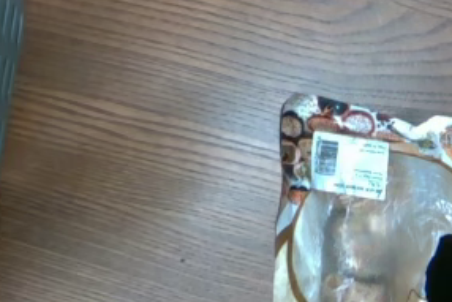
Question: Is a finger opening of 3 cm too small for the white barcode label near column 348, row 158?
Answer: Yes.

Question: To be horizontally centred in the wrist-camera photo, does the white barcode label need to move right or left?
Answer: Left.

